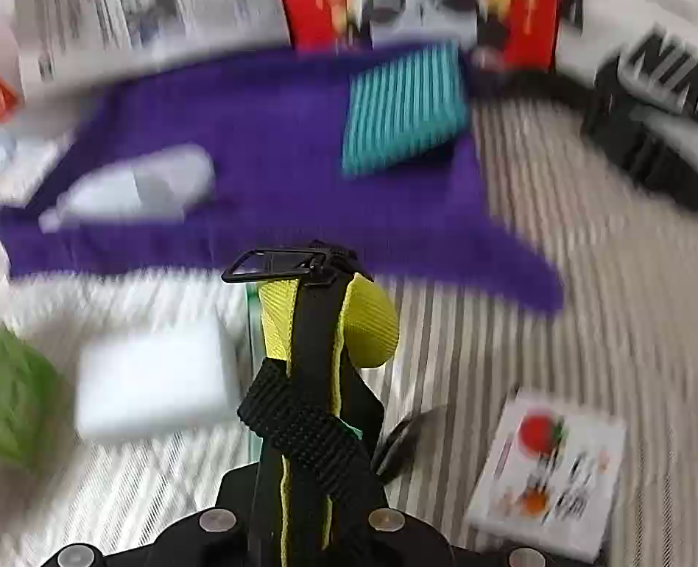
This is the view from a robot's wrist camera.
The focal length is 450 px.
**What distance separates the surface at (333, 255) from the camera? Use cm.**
Roughly 12.0cm.

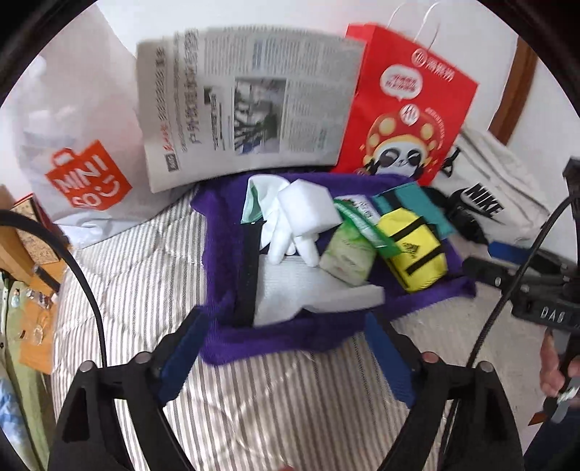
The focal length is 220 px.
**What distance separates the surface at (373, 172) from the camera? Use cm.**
Roughly 33.7cm.

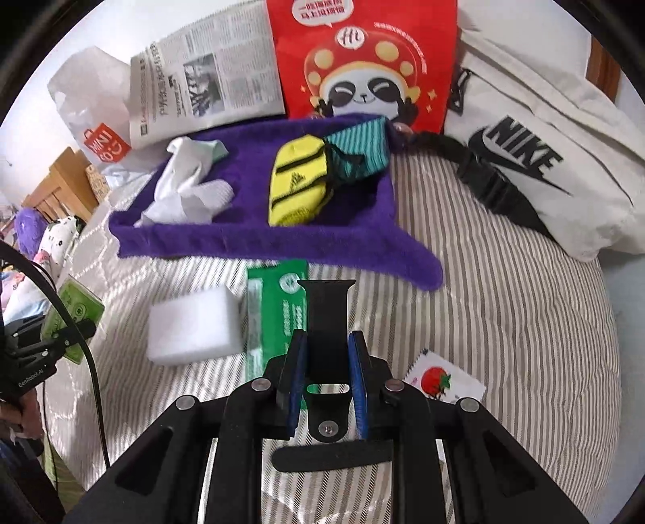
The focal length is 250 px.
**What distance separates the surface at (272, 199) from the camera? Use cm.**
Roughly 22.7cm.

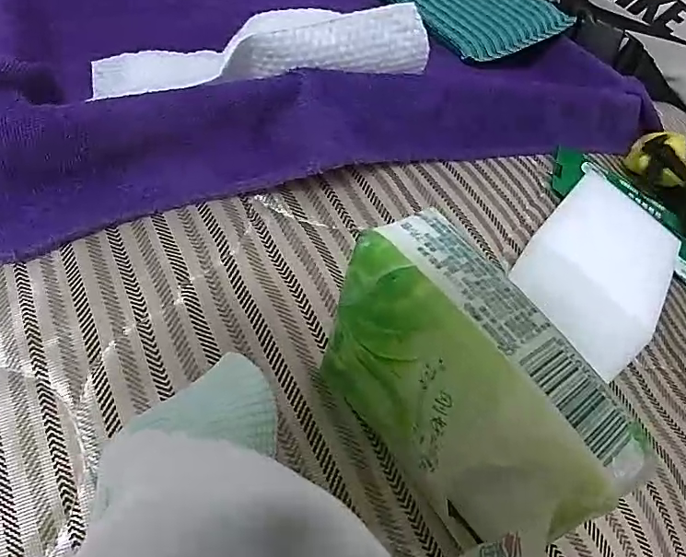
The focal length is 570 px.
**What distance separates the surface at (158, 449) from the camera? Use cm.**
Roughly 7.2cm.

